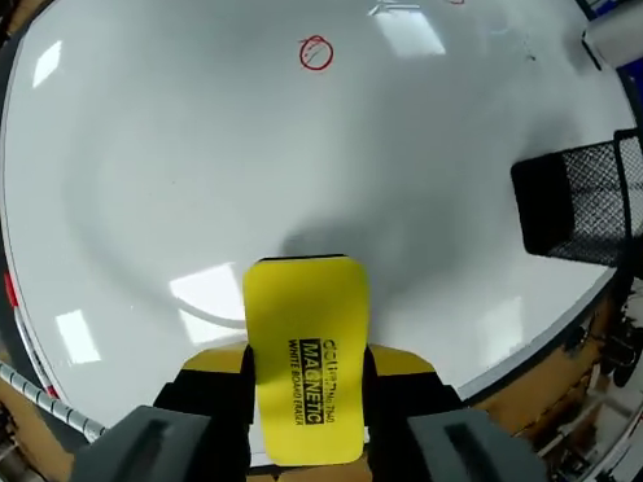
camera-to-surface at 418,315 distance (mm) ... 163
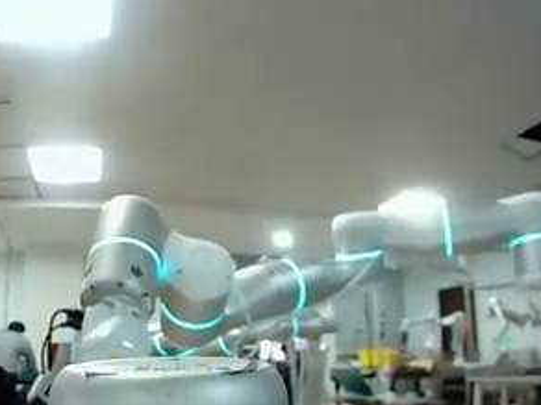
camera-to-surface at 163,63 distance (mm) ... 2171
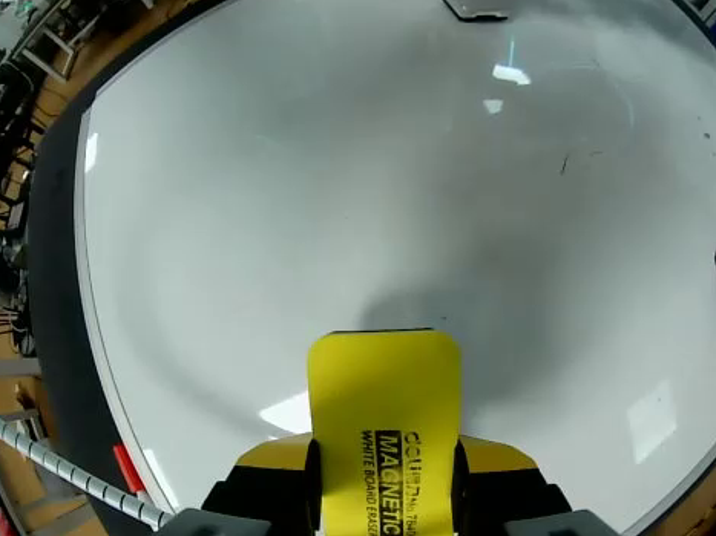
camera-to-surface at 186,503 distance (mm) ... 150
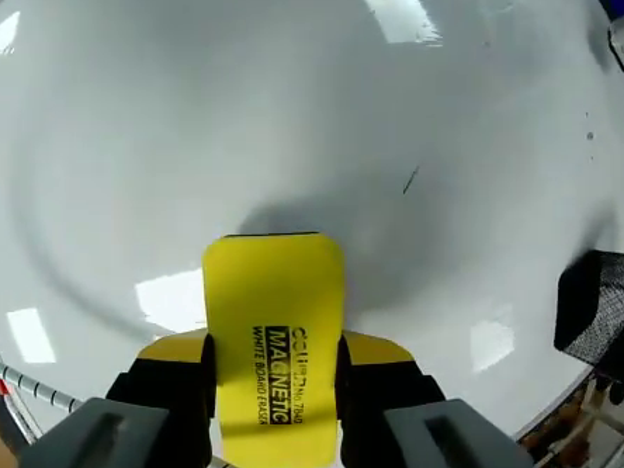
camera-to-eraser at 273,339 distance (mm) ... 93
